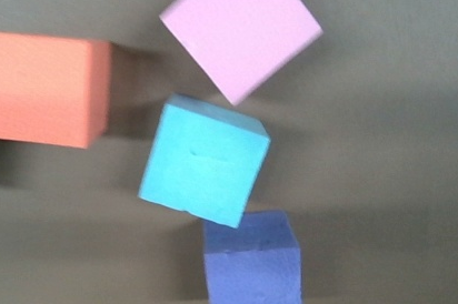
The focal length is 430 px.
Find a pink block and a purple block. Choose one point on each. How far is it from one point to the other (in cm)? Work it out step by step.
Pink block: pixel (240, 20), depth ≈ 22.0 cm
Purple block: pixel (252, 260), depth ≈ 26.2 cm
Gap in the image plane ≈ 13.2 cm
Depth gap = 26.2 - 22.0 = 4.2 cm
Distance = sqrt(gap in the image plane^2 + depth gap^2) = sqrt(13.2^2 + 4.2^2) = 13.9 cm
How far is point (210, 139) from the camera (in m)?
0.244
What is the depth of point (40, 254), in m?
0.338
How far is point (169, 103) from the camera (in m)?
0.245
